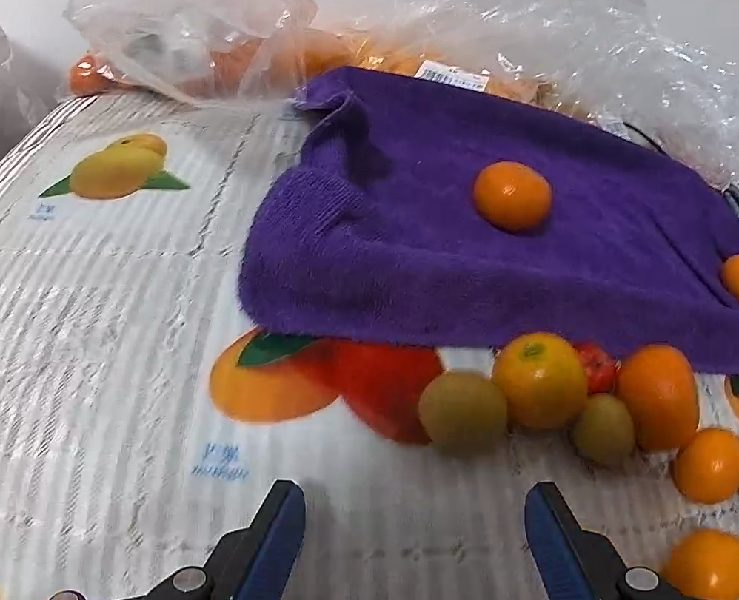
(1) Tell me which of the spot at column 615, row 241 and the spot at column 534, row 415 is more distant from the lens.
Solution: The spot at column 615, row 241.
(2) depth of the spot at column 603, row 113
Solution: About 0.357 metres.
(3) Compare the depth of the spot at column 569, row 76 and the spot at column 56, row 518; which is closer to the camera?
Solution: The spot at column 56, row 518.
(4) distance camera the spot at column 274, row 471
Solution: About 0.126 metres.
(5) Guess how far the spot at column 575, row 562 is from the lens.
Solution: About 0.068 metres.
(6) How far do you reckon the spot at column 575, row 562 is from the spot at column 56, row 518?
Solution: About 0.138 metres.
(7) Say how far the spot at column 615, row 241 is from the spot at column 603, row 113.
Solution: About 0.185 metres.
